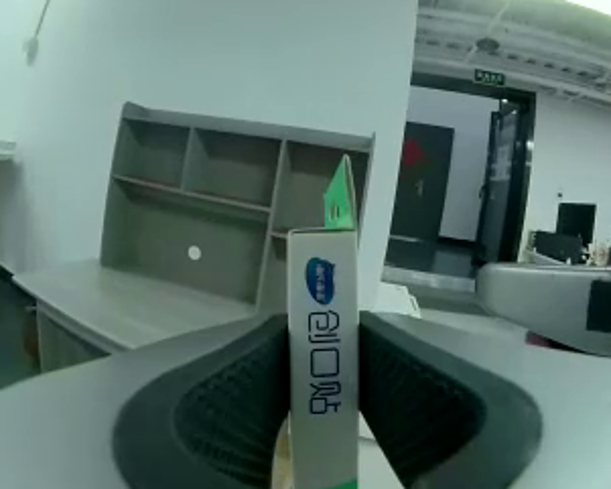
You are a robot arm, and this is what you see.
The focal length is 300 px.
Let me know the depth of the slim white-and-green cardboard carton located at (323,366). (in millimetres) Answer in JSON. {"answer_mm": 115}
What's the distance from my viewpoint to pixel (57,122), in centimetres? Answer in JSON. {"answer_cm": 110.1}
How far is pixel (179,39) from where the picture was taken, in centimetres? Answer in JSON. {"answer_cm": 94.6}
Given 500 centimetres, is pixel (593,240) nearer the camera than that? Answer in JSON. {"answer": true}
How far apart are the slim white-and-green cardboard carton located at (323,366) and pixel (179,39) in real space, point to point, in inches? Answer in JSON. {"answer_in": 49.6}
